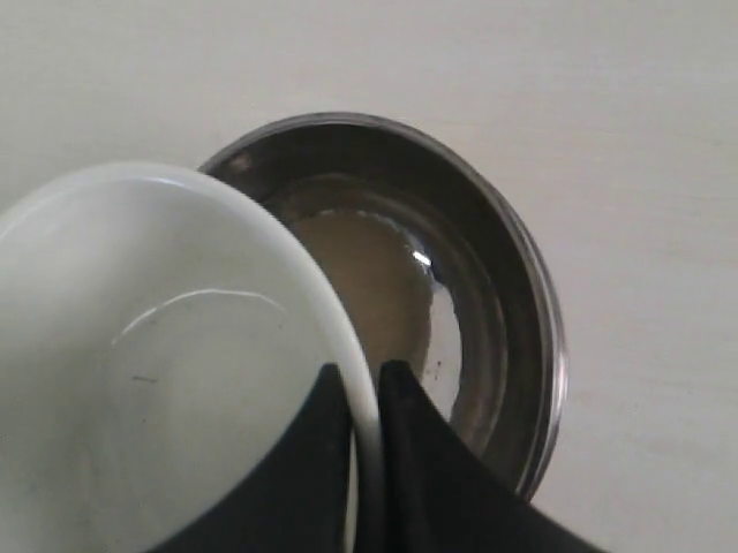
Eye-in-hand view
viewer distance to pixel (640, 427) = 196 mm
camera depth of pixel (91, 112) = 329 mm
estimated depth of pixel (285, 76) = 278 mm
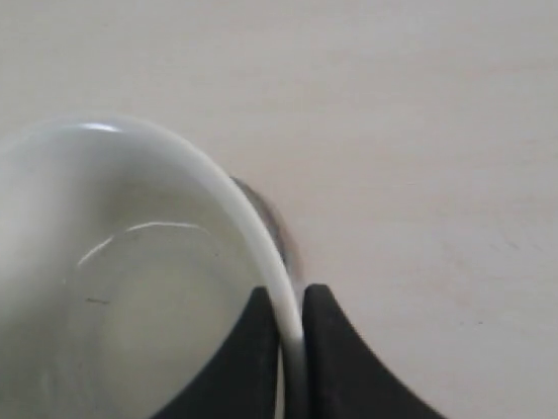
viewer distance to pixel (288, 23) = 373 mm
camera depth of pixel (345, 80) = 345 mm
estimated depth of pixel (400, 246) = 310 mm
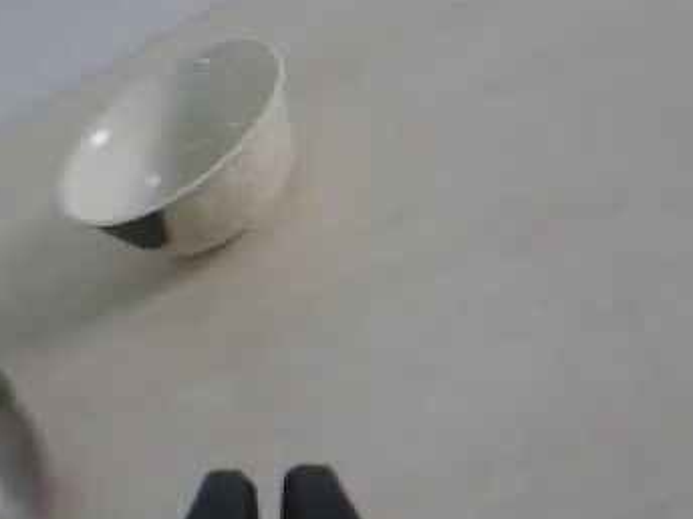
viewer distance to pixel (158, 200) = 501 mm
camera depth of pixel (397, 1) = 559 mm
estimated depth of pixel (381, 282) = 399 mm
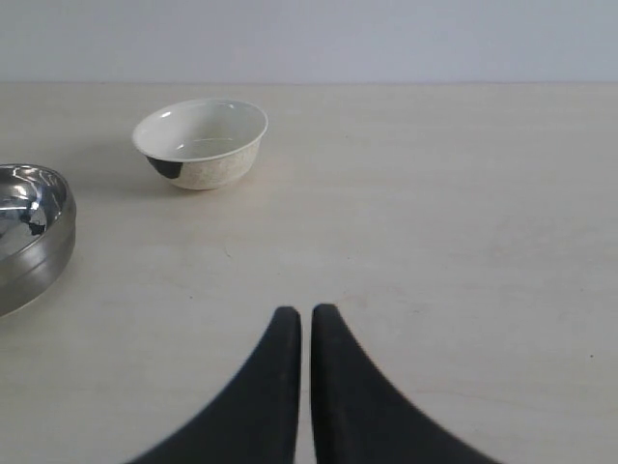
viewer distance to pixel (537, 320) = 323 mm
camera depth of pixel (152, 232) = 418 mm
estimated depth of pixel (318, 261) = 379 mm
